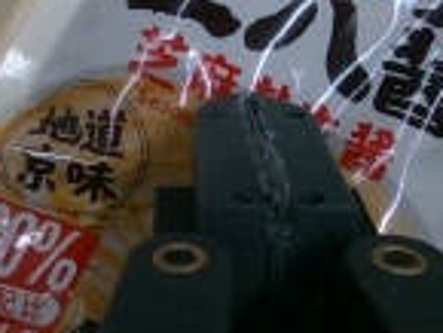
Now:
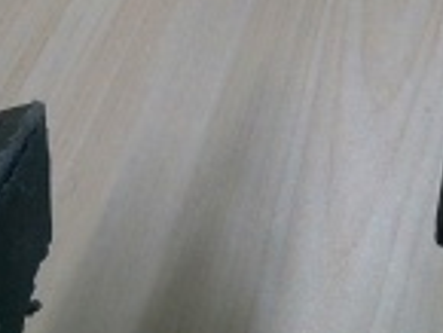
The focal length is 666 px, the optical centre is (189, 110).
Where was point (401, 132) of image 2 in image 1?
out of view
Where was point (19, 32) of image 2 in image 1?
hidden
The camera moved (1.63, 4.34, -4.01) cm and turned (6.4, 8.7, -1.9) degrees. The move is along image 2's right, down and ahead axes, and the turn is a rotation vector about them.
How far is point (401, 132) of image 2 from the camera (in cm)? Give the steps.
Match in image 1: out of view, so can't triangulate
Depth ≈ 16.4 cm
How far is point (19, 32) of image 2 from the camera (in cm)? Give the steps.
Match in image 1: hidden, so can't triangulate
Depth ≈ 15.2 cm
